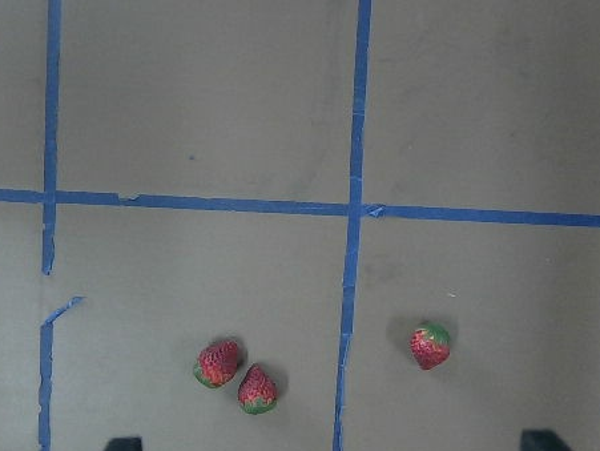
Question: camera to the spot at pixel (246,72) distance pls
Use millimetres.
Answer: 489 millimeters

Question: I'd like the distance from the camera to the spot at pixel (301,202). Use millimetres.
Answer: 498 millimeters

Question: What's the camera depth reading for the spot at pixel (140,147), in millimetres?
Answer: 489 millimeters

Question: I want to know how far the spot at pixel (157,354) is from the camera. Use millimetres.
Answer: 501 millimeters

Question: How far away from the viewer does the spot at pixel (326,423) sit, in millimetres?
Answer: 512 millimeters

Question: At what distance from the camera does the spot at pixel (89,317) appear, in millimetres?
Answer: 496 millimeters

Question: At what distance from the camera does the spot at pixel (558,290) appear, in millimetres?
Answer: 513 millimeters

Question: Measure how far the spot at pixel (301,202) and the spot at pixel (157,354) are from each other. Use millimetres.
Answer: 171 millimeters

